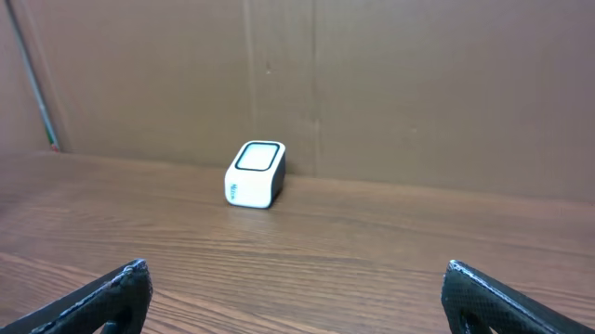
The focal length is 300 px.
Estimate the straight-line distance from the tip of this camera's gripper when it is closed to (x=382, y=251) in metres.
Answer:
0.356

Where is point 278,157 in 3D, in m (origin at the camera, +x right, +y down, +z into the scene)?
(-0.030, -0.015, 0.565)

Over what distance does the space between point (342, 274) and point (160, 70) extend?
0.628 meters

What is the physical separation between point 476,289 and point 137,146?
899mm

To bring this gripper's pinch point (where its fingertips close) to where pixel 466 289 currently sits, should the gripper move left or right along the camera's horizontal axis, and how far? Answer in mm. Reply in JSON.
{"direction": "right", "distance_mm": 47}

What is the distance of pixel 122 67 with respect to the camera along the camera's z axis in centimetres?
75.6

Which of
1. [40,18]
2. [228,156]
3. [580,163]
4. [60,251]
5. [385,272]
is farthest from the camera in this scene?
[40,18]

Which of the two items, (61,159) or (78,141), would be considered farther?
(78,141)

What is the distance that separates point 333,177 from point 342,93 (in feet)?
0.599

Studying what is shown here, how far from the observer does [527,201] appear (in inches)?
20.86

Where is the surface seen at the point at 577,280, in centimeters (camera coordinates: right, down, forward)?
(33.7, 13.7, 35.6)

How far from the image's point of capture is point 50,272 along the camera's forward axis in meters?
0.402

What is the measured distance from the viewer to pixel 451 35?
505 mm

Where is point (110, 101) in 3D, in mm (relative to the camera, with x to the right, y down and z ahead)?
(-500, -173, 811)

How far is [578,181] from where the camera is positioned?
1.710 feet

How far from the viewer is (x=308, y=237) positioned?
455mm

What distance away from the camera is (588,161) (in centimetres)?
50.7

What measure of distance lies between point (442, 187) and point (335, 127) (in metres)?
0.244

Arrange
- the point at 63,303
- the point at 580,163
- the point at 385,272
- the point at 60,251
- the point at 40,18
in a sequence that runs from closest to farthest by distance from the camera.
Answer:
the point at 63,303 < the point at 385,272 < the point at 60,251 < the point at 580,163 < the point at 40,18

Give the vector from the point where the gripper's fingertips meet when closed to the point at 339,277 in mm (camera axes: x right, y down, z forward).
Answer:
(56, 105, 280)

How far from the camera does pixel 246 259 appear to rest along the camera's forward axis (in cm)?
41.4

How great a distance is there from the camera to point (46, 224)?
518 mm

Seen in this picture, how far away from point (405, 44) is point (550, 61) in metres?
0.224

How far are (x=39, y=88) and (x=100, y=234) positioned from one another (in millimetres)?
690

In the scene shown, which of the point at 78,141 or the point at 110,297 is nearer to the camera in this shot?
the point at 110,297

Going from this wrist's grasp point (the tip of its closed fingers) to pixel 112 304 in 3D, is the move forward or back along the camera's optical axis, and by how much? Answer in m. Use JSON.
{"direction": "back", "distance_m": 0.019}

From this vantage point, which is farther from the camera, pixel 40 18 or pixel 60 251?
pixel 40 18
